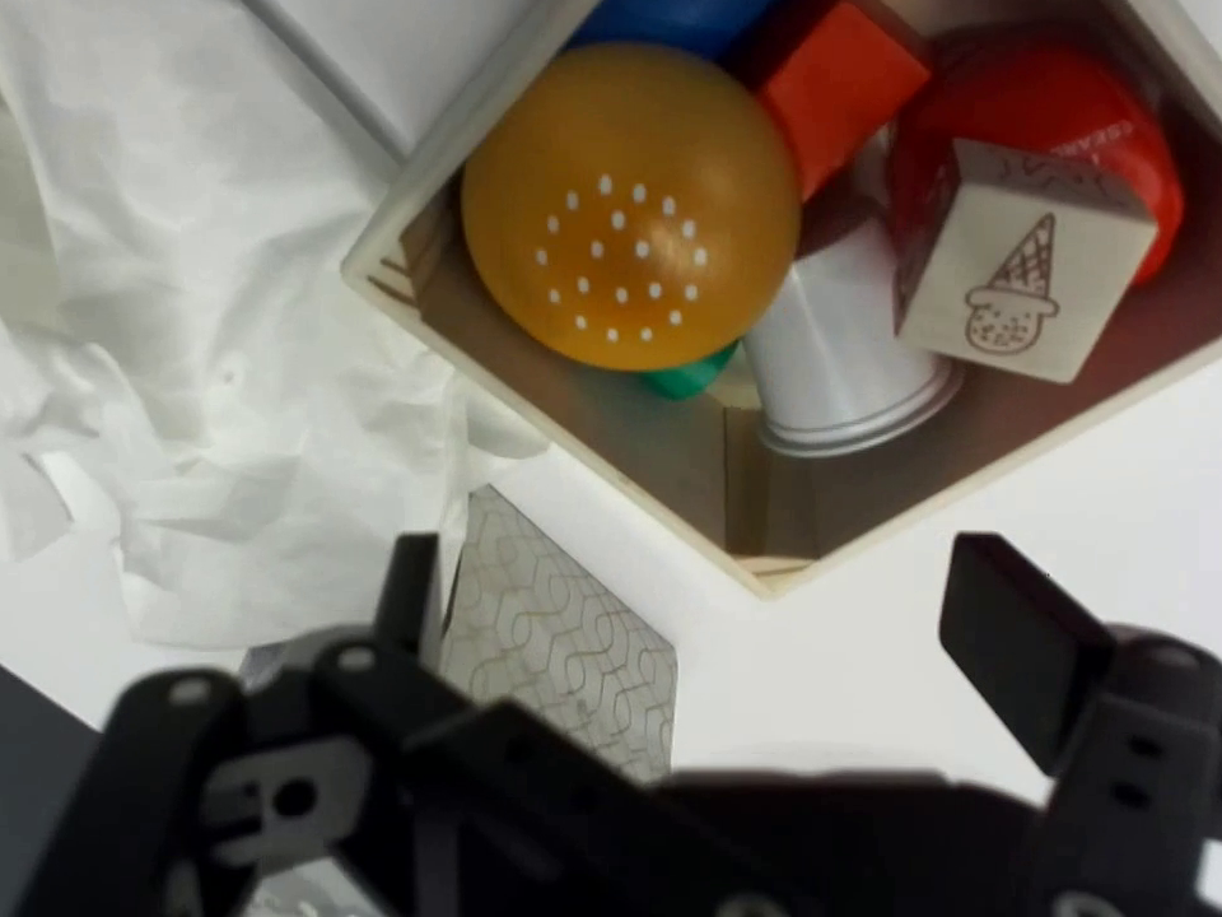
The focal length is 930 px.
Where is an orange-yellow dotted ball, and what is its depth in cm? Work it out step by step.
Location: (632, 204)
Edges: (526, 334), (745, 89)
Apparent size = sqrt((745 - 526)^2 + (334 - 89)^2) = 329 px
Physical size: about 6.5 cm
Depth = focal length * physical size / apparent size = 930 * 6.5 / 329 = 18.4 cm
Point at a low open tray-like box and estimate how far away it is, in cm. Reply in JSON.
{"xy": [574, 440], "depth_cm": 21.8}
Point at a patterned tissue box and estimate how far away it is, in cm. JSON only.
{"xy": [558, 623], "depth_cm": 30.5}
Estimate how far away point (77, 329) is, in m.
0.217
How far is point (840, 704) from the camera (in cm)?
36.1
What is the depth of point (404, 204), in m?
0.180
